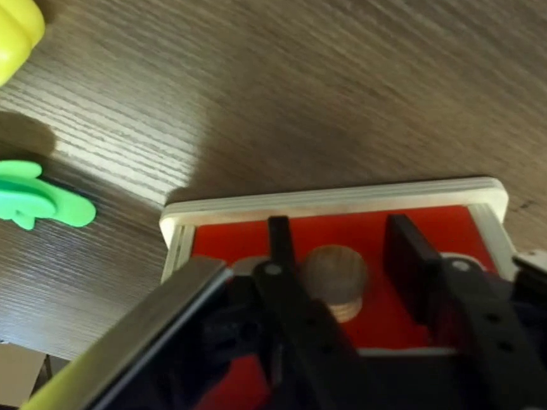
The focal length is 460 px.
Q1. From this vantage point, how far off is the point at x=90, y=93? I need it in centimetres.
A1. Approx. 17.9 cm

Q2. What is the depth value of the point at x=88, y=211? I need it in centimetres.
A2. Approx. 21.1 cm

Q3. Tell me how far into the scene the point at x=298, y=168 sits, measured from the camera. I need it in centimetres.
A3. Approx. 19.8 cm

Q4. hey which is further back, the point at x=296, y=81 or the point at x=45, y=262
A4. The point at x=45, y=262

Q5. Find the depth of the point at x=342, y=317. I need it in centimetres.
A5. Approx. 9.8 cm

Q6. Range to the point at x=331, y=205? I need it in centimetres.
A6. Approx. 19.4 cm

